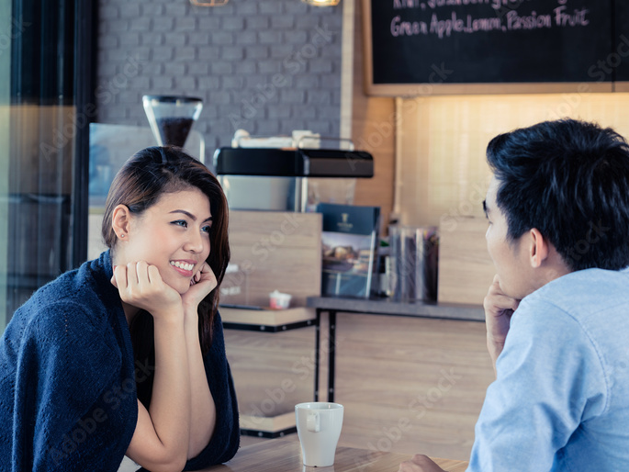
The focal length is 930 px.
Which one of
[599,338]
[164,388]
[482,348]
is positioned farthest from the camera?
[482,348]

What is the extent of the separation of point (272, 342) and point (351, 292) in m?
0.35

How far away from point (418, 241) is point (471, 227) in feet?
0.68

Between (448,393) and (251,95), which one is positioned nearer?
(448,393)

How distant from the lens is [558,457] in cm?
119

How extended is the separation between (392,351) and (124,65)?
2.85 meters

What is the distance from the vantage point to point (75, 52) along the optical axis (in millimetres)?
3632

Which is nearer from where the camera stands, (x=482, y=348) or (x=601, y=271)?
(x=601, y=271)

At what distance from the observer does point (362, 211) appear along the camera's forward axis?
11.0 ft

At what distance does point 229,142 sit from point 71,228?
1615 mm

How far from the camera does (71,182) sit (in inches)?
143

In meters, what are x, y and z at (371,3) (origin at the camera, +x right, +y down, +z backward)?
(0.27, -1.10, -4.45)

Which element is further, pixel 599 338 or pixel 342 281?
pixel 342 281

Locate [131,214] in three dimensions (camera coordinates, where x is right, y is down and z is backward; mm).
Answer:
(-328, -38, -1684)

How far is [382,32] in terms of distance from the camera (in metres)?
4.46

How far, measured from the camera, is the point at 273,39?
5030mm

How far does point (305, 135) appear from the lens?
144 inches

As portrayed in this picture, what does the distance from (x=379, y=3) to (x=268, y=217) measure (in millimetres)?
1532

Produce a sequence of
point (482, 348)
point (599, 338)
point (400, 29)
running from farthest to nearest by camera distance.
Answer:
point (400, 29) > point (482, 348) > point (599, 338)

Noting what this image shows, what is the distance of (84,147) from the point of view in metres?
3.68

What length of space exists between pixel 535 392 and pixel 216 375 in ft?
2.55

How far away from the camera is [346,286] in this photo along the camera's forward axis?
11.1ft

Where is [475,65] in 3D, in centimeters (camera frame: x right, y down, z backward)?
(74, -78, -430)
